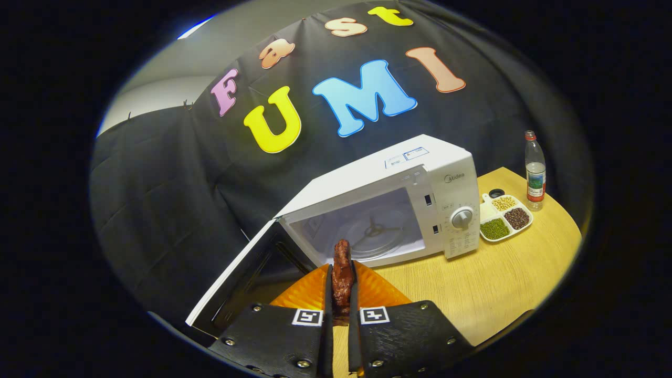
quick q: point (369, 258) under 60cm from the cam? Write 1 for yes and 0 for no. 1
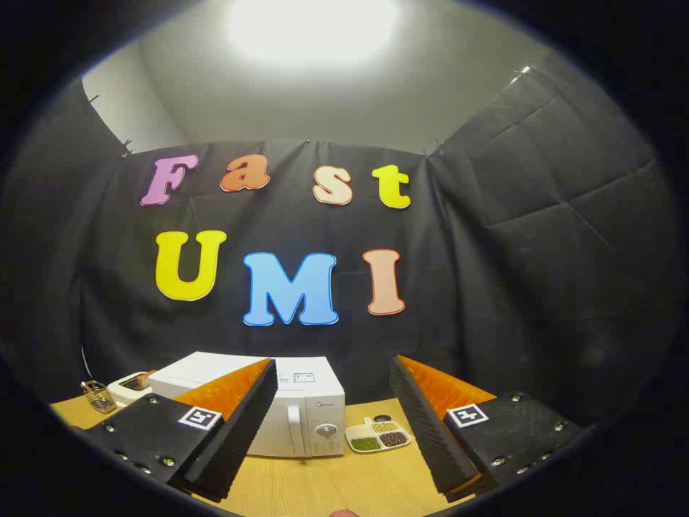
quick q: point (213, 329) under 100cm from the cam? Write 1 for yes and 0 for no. 1
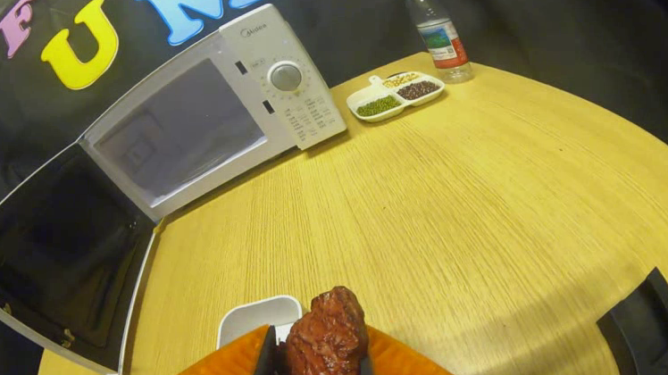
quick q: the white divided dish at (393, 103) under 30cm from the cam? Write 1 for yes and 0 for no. 0
